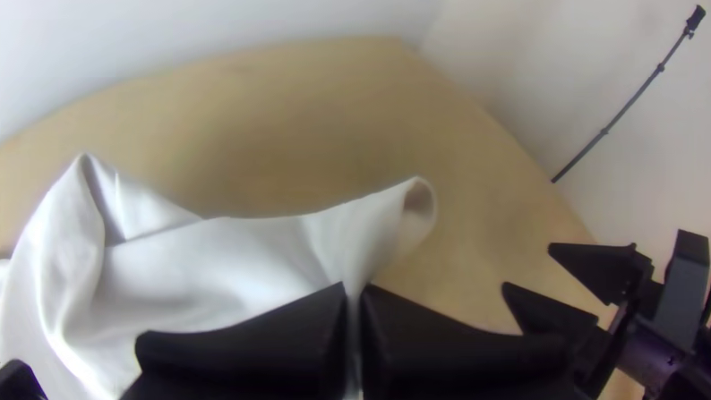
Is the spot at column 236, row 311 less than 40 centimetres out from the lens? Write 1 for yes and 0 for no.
1
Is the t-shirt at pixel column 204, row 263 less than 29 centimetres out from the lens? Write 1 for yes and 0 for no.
1
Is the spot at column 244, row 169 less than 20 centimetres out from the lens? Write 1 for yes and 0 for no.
0
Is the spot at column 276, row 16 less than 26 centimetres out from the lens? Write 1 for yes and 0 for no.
0
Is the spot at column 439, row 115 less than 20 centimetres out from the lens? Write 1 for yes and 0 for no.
0
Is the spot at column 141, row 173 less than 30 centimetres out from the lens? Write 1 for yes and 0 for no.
1
